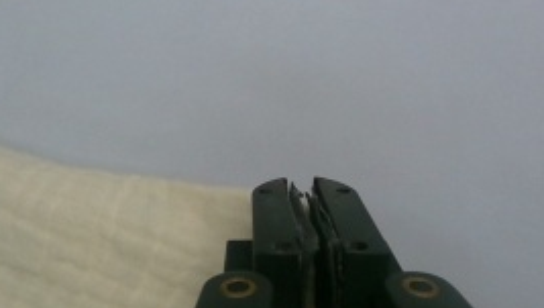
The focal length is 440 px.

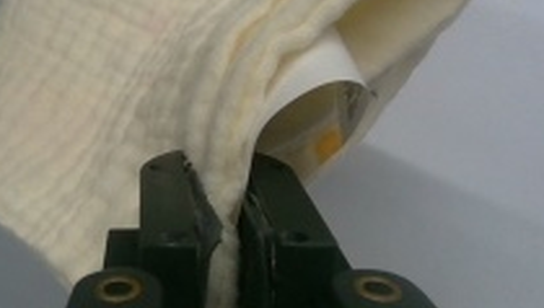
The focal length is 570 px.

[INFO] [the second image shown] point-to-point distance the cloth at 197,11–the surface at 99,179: 4.9cm
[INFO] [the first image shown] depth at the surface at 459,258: 13.7cm
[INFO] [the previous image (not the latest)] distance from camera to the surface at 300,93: 17.5cm
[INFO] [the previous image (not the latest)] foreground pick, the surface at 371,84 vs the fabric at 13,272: the fabric at 13,272
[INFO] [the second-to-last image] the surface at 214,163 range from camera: 15.6cm
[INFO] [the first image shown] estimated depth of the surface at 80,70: 18.1cm
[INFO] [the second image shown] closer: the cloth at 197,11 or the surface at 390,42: the surface at 390,42
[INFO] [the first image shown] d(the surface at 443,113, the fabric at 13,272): 15.9cm
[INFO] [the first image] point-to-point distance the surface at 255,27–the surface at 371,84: 5.6cm
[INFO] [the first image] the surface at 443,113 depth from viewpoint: 17.0cm
